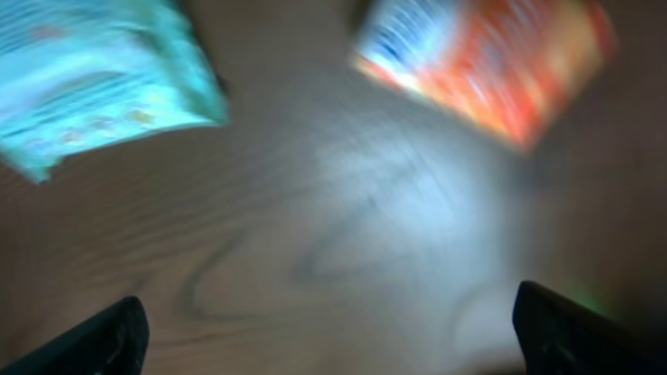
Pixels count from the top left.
How far away from the viewer does the spot at pixel [223, 273] sit? [millimeters] Roughly is fine. Answer: 237 millimeters
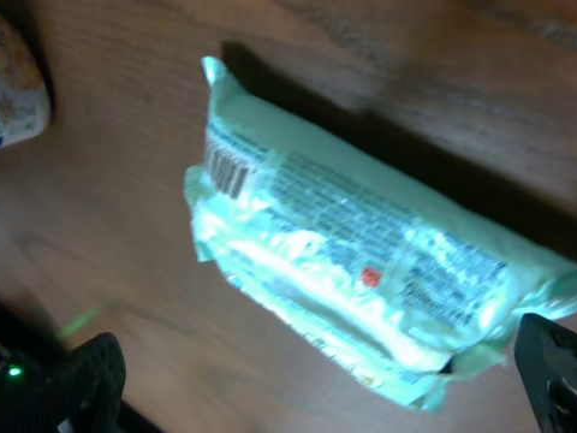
How far away from the viewer does the spot at pixel [547, 238] sit? [millimeters] Roughly is fine. Answer: 104 millimeters
